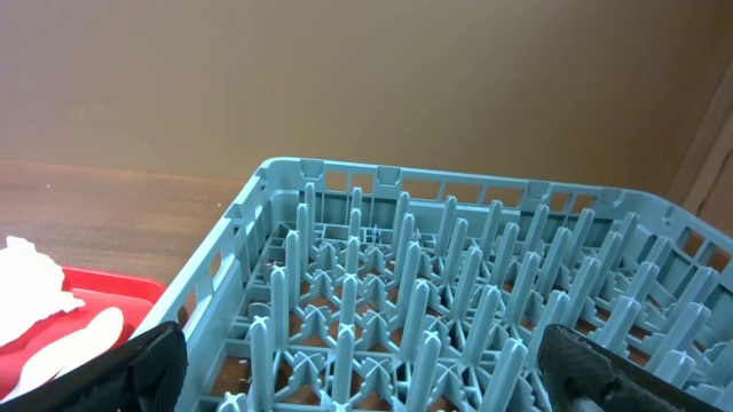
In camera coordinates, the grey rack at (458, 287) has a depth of 14 in.
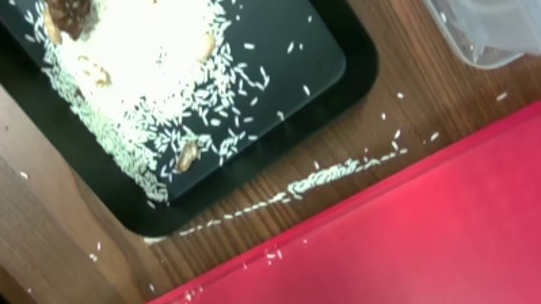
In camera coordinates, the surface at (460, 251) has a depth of 13 in.
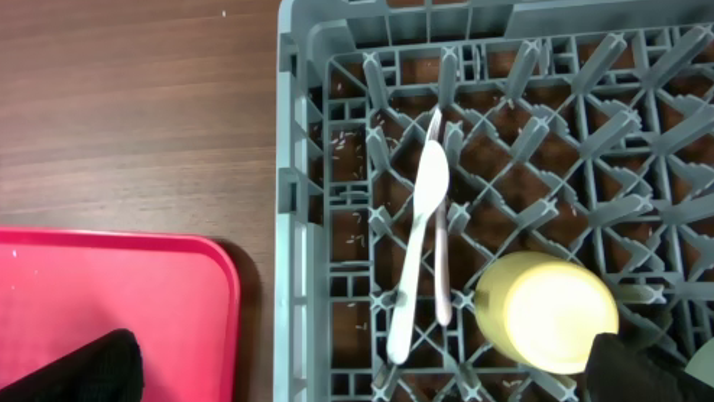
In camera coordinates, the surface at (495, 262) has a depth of 13 in.
